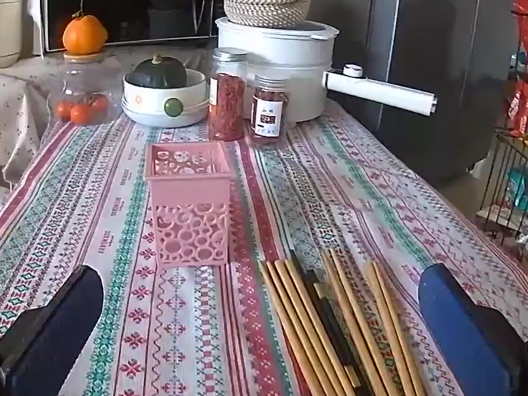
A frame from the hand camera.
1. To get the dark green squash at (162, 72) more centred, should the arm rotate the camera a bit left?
yes
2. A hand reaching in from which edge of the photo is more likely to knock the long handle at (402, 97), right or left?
right
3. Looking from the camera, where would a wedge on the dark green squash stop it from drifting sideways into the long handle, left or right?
right
